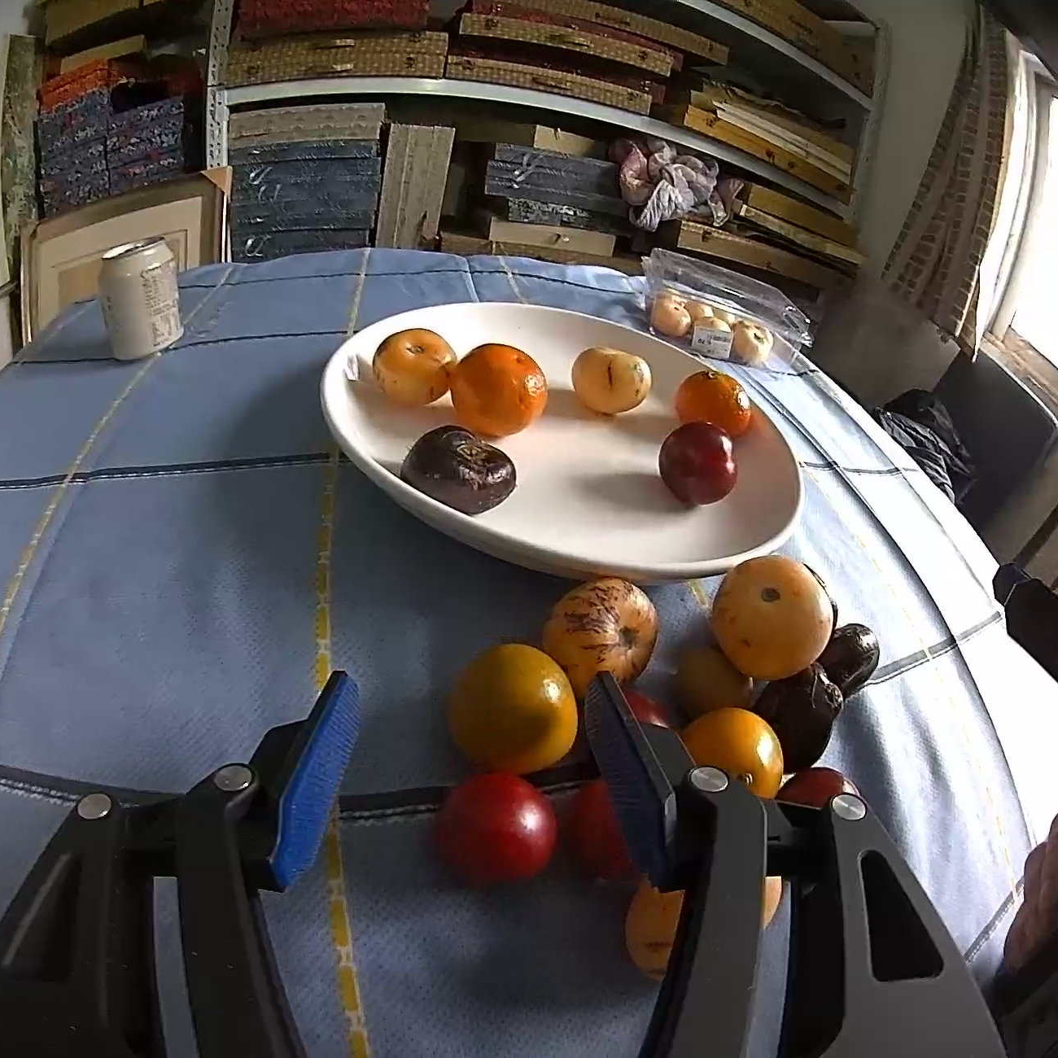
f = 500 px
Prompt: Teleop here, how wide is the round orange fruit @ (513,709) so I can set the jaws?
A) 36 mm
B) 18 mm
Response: A

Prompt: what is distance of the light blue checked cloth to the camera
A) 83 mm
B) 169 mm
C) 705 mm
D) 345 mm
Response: B

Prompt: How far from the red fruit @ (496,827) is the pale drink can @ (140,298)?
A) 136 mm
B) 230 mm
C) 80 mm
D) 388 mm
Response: D

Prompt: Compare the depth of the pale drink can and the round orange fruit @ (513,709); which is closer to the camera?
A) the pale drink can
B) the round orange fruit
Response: B

